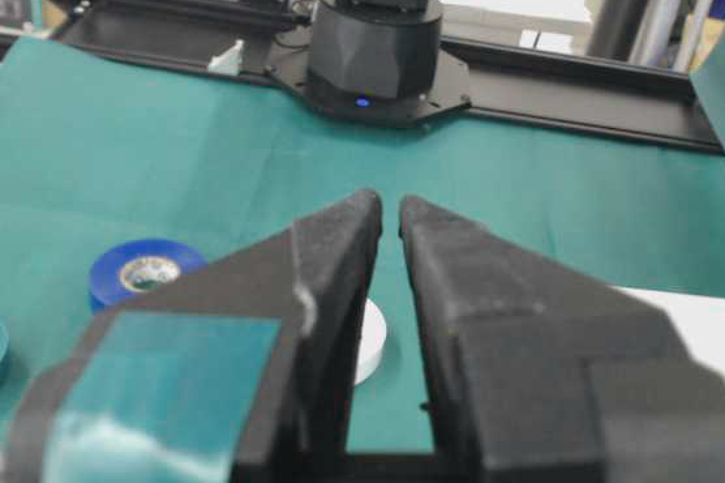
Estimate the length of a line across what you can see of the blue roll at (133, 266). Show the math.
Real span ≈ 7.0 cm
Edge pixels: (88, 286), (187, 245)
Span in the image = √((187 - 88)² + (286 - 245)²) = 107 px
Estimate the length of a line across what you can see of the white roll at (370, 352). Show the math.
Real span ≈ 4.7 cm
Edge pixels: (366, 379), (378, 308)
Span in the image = √((378 - 366)² + (379 - 308)²) = 72 px
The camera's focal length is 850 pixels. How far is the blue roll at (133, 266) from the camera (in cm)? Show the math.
Distance = focal length × real span / span in the image = 850 × 7.0 / 107 = 55.6 cm
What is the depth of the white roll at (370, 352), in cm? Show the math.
Distance = focal length × real span / span in the image = 850 × 4.7 / 72 = 55.5 cm
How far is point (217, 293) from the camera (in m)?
0.095
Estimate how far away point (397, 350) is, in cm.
54.1
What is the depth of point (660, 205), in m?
0.761
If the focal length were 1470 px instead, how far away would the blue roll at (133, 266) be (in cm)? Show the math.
Distance = focal length × real span / span in the image = 1470 × 7.0 / 107 = 96.2 cm
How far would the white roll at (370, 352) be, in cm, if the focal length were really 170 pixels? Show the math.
Distance = focal length × real span / span in the image = 170 × 4.7 / 72 = 11.1 cm
